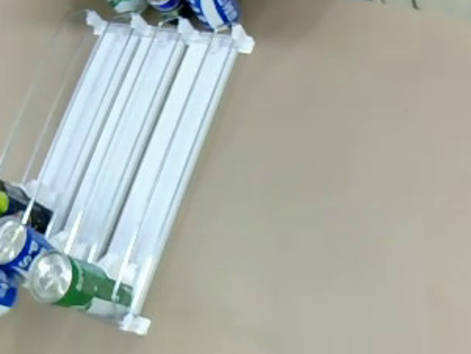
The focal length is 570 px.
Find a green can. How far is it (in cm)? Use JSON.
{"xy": [63, 281], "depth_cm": 53.1}
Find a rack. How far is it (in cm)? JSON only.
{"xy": [111, 158], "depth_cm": 70.5}
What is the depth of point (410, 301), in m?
0.543
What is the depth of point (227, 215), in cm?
63.5
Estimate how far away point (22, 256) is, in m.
0.568
